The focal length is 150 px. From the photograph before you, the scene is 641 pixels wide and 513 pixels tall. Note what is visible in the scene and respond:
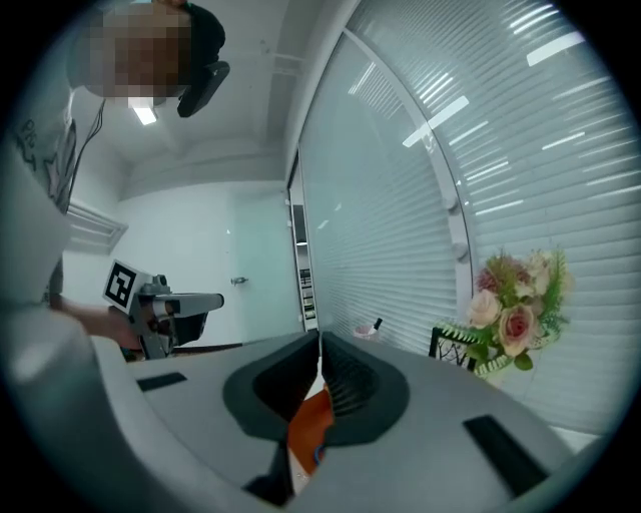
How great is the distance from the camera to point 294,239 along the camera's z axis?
7.348ft

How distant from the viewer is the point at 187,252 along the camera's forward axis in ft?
5.55

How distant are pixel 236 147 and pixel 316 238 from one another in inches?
96.88

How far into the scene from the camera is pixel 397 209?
0.42 metres

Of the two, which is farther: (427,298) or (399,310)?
(399,310)

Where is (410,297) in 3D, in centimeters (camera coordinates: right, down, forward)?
(25.9, 12.1, 39.9)

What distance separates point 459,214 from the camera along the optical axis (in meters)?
0.23

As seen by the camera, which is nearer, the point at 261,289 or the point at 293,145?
the point at 293,145

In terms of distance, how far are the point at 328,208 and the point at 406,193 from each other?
0.56m

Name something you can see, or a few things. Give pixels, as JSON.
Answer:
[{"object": "orange box", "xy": [312, 430]}]

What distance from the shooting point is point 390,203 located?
0.44 metres

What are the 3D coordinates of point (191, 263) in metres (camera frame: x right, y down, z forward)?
(-1.808, 0.098, 1.707)

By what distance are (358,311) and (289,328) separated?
1.80 metres

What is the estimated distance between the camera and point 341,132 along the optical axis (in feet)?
2.08

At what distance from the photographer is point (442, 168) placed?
0.817 ft

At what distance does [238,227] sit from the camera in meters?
1.95

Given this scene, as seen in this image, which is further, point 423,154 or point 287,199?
point 287,199

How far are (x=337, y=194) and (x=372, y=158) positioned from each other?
30.4 centimetres
